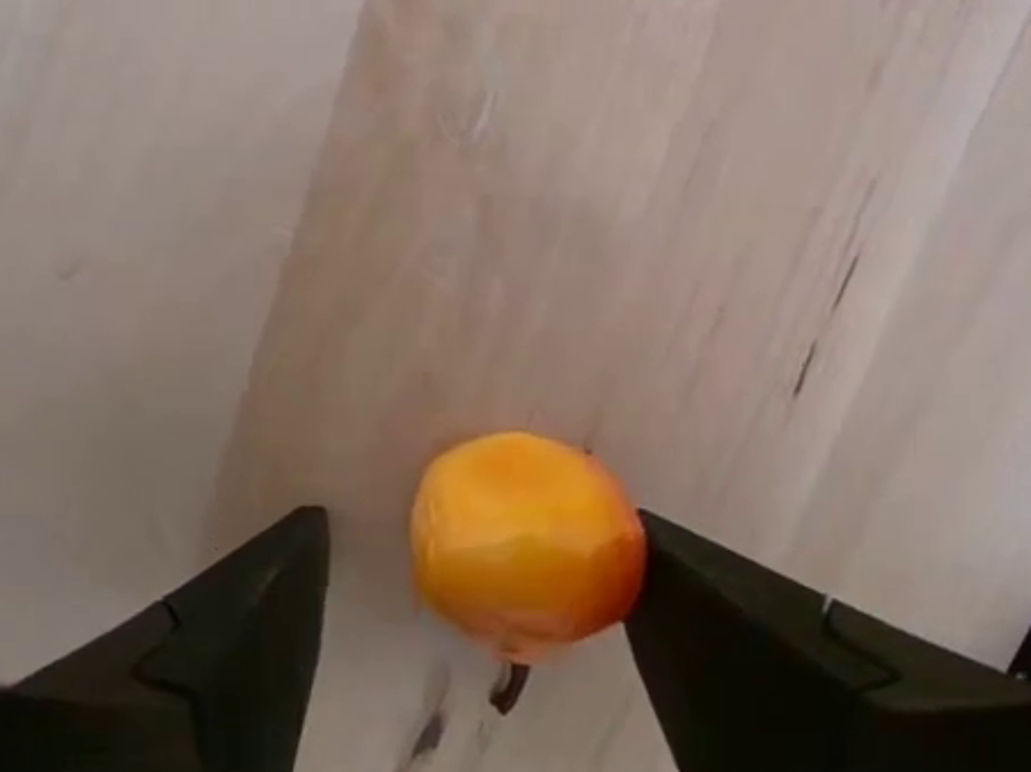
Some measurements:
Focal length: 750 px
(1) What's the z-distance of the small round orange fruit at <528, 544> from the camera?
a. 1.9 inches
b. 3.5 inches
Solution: b
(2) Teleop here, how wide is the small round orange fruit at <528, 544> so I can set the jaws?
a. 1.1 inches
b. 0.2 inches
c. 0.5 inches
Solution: a
